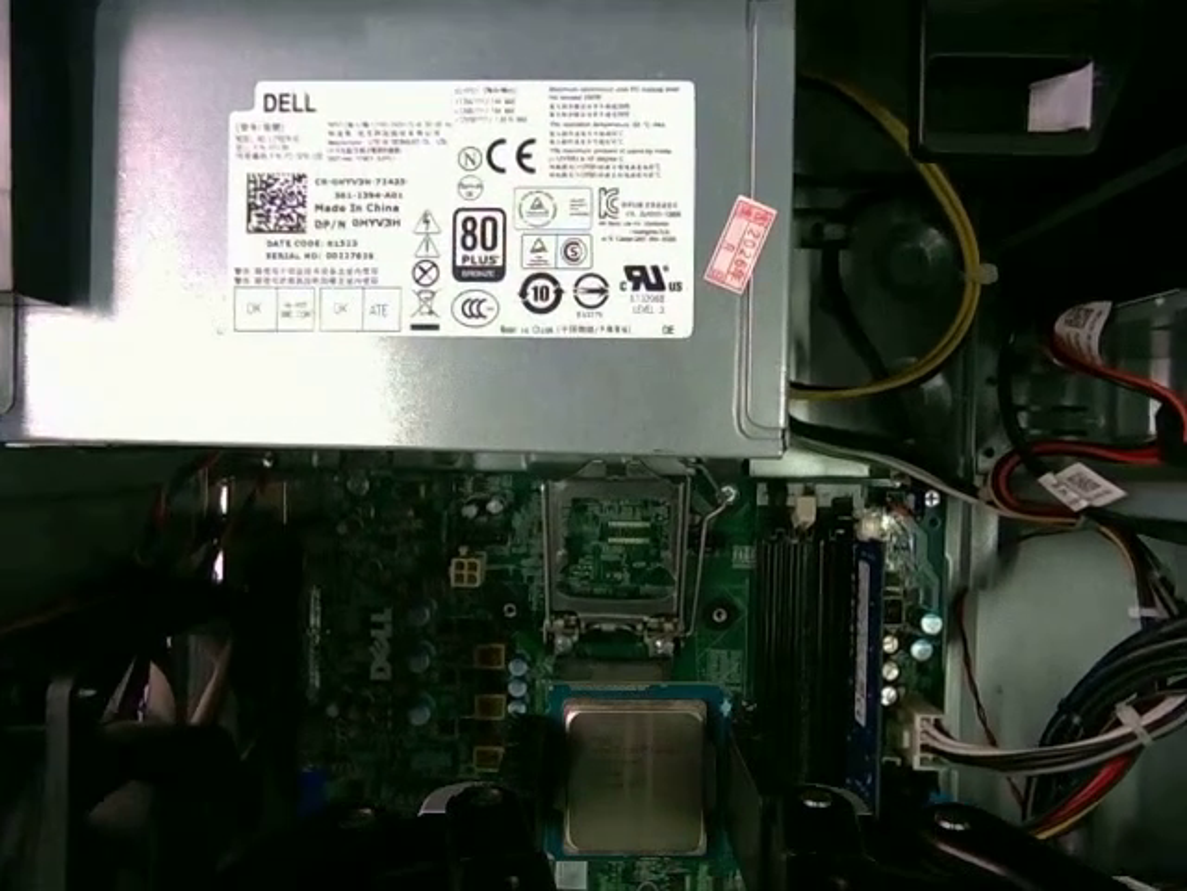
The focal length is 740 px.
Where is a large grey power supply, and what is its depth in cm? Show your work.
Position in the image: (390, 223)
Edge pixels: (12, 218), (791, 228)
Size in the image = √((791 - 12)² + (228 - 218)²) = 779 px
Real size ≈ 12.4 cm
Depth = focal length × real size / size in the image = 740 × 12.4 / 779 = 11.8 cm
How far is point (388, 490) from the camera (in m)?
0.266
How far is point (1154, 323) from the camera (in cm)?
19.2
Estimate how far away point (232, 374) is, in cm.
12.2
